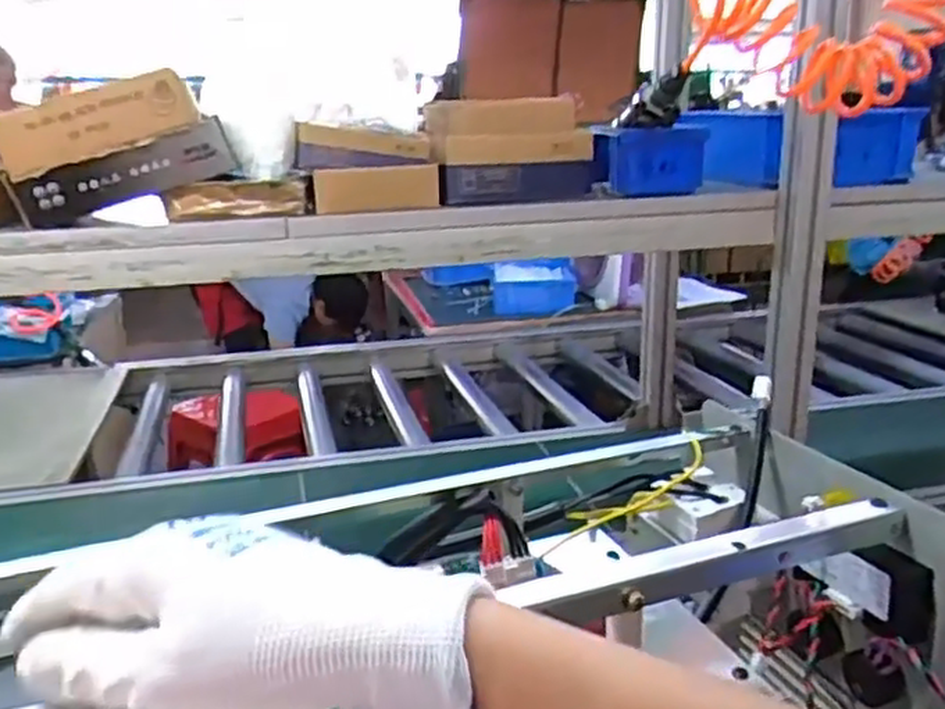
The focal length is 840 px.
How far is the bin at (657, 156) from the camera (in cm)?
95.1
